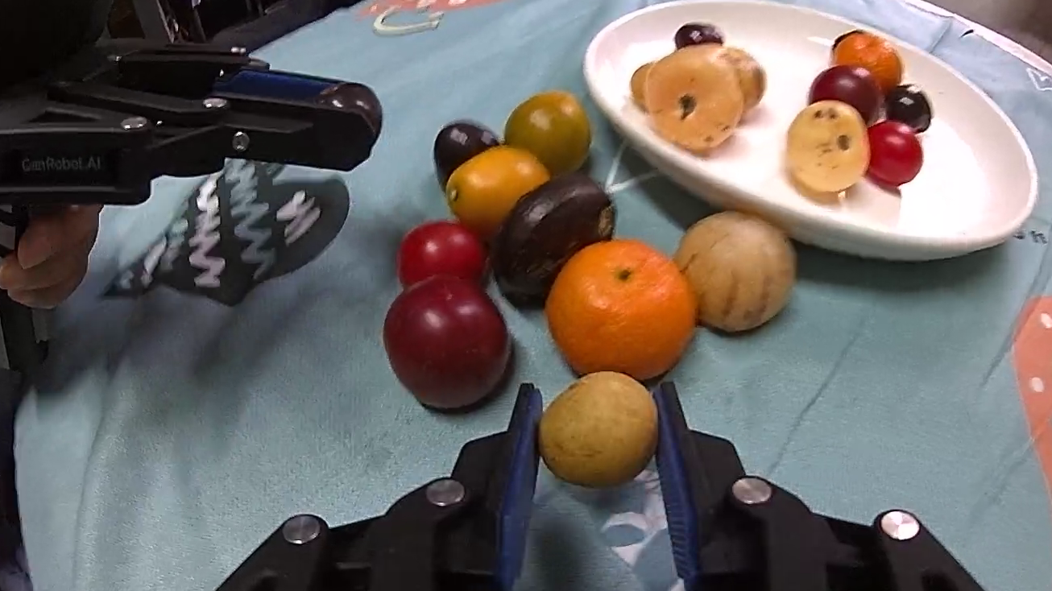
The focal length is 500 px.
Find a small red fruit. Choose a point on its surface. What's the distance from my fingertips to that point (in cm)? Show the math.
Where the fingertips would meet: at (605, 409), depth ~ 12.9 cm
Small red fruit: at (447, 341), depth ~ 12.8 cm
Ahead = object depth - fingertip depth = 12.8 - 12.9 = -0.1 cm
Right of the fingertips ~ -4.2 cm
Down from the fingertips ~ -1.8 cm
Straight-line distance = sqrt(ahead**2 + right**2 + down**2) = sqrt((-0.1)**2 + (-4.2)**2 + (-1.8)**2) = 4.6 cm
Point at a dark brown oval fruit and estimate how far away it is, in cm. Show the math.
Position in the image: (568, 214)
Edges: (497, 282), (599, 186)
Apparent size = sqrt((599 - 497)**2 + (282 - 186)**2) = 140 px
Real size ~ 4.6 cm
Distance = focal length * real size / apparent size = 500 * 4.6 / 140 = 16.4 cm
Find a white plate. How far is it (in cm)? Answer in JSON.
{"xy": [971, 196], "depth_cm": 20.4}
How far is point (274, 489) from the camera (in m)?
0.122
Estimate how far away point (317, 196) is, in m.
0.210
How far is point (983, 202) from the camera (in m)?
0.195
